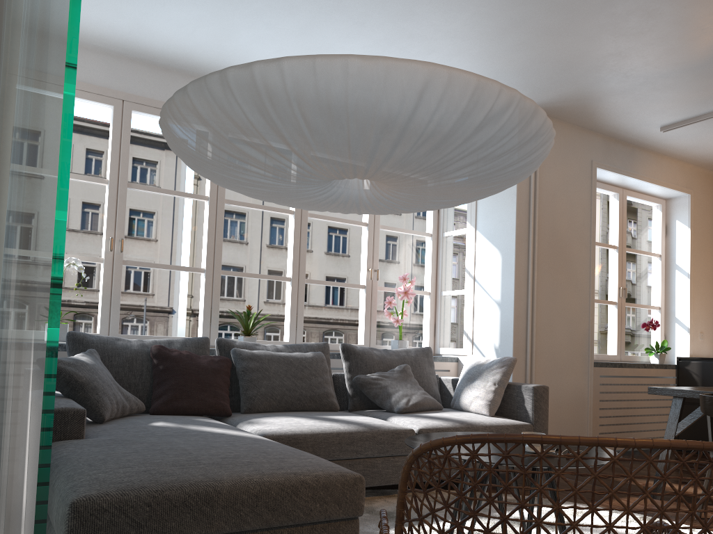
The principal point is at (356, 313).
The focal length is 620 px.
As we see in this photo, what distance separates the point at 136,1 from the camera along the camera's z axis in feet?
11.6

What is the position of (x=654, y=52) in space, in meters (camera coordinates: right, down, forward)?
(1.88, -1.65, 3.89)

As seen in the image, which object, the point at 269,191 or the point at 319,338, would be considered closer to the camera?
the point at 269,191

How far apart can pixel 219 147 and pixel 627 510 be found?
1.63m

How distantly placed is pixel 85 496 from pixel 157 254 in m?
57.2

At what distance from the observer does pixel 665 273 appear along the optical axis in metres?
6.23

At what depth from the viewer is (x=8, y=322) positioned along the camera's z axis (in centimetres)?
108

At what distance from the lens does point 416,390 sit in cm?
423

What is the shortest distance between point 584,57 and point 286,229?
169 feet

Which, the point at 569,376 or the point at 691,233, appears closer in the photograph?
the point at 569,376

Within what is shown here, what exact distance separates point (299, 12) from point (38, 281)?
11.3 ft

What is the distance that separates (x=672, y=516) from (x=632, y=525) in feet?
1.36

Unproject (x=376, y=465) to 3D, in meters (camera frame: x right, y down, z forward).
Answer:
(0.11, 0.83, 3.36)

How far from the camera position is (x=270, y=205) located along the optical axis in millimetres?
54736

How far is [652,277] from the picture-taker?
25605 mm

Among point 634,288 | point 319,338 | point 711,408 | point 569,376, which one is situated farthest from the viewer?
point 319,338

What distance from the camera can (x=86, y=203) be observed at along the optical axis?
2170 inches

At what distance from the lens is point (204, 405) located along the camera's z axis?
3469 millimetres

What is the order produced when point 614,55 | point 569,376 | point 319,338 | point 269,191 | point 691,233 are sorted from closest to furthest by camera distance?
point 269,191, point 614,55, point 569,376, point 691,233, point 319,338

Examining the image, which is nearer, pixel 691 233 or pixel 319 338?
pixel 691 233

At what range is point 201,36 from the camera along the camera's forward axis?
391 cm

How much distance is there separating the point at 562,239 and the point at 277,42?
272 cm

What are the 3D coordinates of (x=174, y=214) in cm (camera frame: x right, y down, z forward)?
(-1662, -903, 5621)
